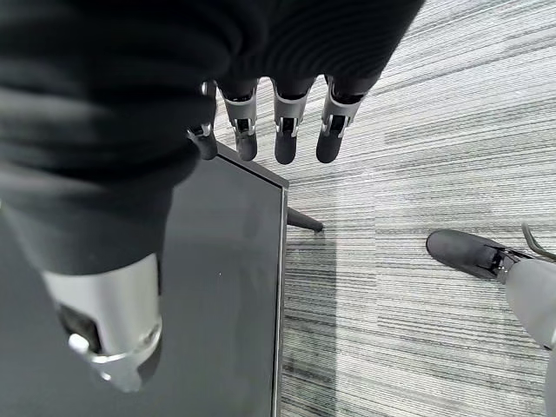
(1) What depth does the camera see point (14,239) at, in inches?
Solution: 7.0
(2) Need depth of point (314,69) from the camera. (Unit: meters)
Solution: 0.078
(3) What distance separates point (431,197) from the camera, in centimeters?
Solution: 55.6
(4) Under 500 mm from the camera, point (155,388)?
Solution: yes
